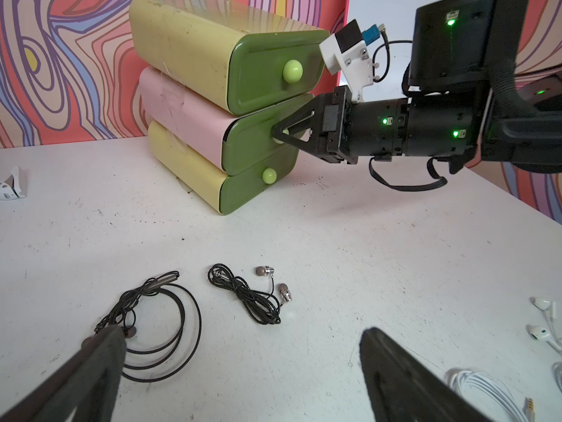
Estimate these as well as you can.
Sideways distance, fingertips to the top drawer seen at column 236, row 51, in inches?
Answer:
With respect to the gripper tips, the lateral displacement of the top drawer seen at column 236, row 51 is 0.4 in to the left.
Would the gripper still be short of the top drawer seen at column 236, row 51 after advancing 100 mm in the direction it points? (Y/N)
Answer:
Y
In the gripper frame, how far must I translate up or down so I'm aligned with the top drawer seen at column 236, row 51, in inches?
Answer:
In the tool frame, the vertical correction needed to align with the top drawer seen at column 236, row 51 is 4.3 in up.
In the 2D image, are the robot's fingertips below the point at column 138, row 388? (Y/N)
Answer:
N.
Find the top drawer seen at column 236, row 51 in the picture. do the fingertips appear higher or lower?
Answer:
In the picture, the fingertips appear lower than the top drawer seen at column 236, row 51.
